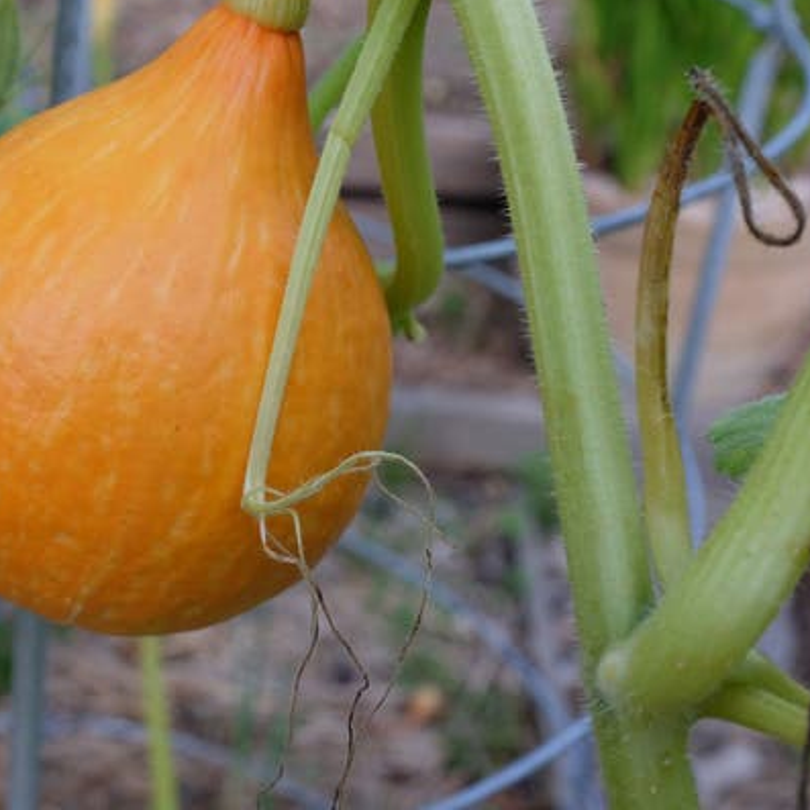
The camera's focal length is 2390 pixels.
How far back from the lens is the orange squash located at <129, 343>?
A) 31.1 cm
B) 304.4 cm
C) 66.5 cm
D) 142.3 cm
C) 66.5 cm

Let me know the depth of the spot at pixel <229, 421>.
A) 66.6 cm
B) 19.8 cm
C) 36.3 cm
A) 66.6 cm

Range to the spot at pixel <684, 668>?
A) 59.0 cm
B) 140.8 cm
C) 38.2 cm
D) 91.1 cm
A) 59.0 cm

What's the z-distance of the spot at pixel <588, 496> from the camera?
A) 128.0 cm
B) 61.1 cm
B) 61.1 cm

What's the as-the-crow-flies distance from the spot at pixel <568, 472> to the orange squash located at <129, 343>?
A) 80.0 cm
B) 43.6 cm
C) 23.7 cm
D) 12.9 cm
D) 12.9 cm

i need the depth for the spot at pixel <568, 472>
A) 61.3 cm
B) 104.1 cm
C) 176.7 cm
A) 61.3 cm

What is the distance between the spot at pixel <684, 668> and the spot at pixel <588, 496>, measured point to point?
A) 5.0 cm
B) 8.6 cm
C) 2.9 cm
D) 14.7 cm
A) 5.0 cm

